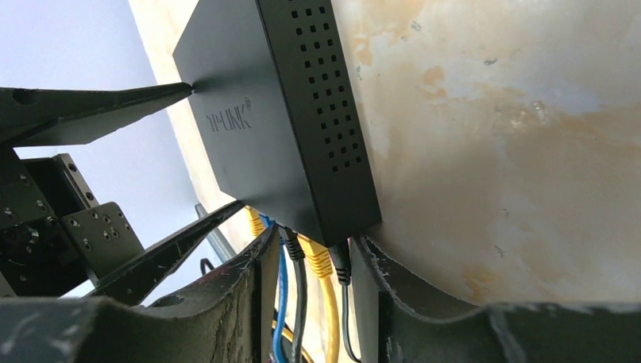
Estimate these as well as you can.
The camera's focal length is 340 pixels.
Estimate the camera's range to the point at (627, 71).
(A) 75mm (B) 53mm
B

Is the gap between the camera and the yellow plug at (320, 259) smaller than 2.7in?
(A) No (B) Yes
A

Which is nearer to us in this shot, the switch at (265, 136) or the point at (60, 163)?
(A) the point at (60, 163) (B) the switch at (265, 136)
B

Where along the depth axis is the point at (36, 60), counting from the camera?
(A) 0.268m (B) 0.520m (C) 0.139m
B

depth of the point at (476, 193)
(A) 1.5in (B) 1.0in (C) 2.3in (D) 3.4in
D

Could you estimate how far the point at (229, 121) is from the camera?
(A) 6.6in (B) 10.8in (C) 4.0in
A

